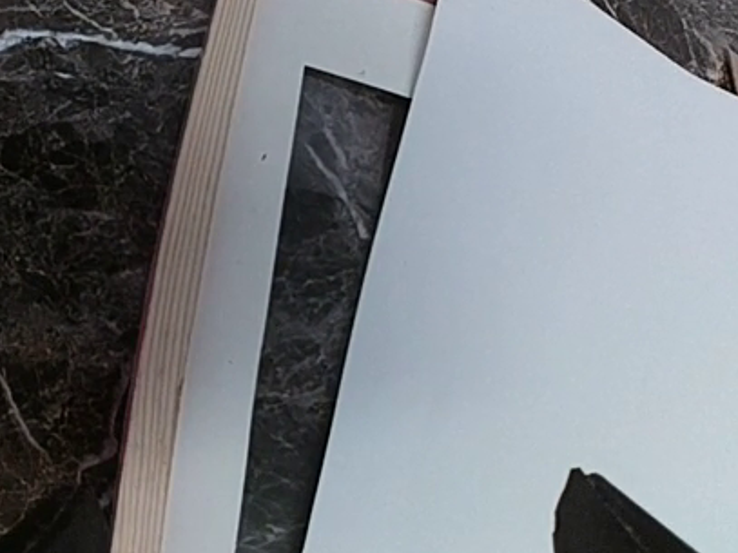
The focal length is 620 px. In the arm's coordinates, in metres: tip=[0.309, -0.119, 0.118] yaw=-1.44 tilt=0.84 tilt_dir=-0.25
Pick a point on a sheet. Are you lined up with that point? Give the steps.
Sheet: at (597, 296)
Spot straight below the gripper: (207, 468)
Gap right in the picture ≈ 0.175 m
Gap up in the picture ≈ 0.063 m
Picture right, in the arm's axes = (cos(yaw), sin(yaw)) = (cos(-1.44), sin(-1.44)) = (0.130, -0.991)
Picture up, in the arm's axes = (-sin(yaw), cos(yaw)) = (0.991, 0.130)
Move = gap right * picture right + gap up * picture up = 0.175 * (0.130, -0.991) + 0.063 * (0.991, 0.130) = (0.085, -0.165) m
New position = tip + move = (0.309, -0.119) + (0.085, -0.165) = (0.394, -0.284) m
Length of the move = sqrt(0.085^2 + (-0.165)^2) = 0.186 m
Lined up (within 0.02 m)? 0.186 >= 0.02, so no
